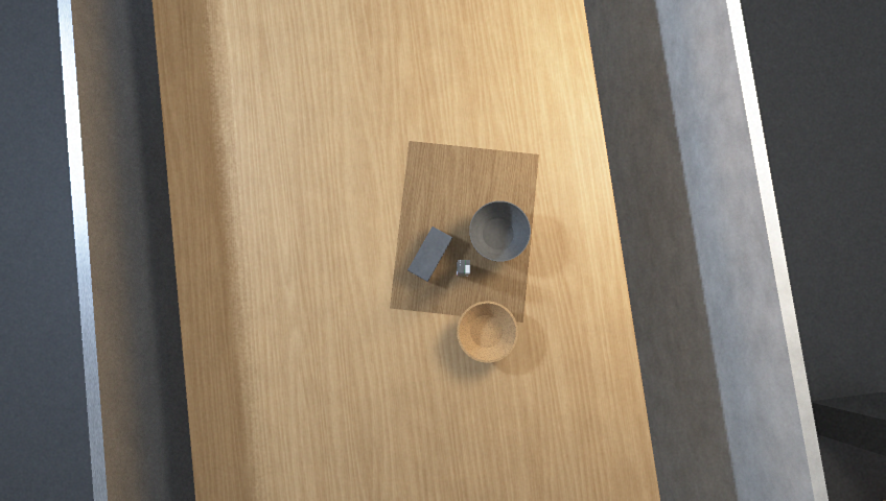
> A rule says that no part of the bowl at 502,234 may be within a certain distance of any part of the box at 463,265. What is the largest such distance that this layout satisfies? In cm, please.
About 2.2 cm
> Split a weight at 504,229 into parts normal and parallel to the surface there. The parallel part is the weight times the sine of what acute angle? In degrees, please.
About 0°
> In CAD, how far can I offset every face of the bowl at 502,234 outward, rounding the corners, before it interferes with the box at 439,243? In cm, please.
About 3.3 cm
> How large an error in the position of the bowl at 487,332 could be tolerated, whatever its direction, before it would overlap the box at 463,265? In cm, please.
About 5.0 cm
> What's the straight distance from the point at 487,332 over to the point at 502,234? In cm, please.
About 17.5 cm
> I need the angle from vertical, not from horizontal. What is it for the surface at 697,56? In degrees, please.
About 0°
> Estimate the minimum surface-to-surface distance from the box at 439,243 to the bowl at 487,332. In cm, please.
About 8.3 cm
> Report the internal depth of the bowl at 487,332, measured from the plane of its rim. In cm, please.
About 2.5 cm
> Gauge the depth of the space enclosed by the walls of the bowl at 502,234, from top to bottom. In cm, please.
About 4.1 cm
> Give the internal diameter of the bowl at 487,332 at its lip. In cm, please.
About 9.7 cm
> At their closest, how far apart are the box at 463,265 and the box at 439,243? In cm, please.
About 2.9 cm
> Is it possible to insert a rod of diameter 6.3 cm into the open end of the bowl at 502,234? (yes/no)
Yes
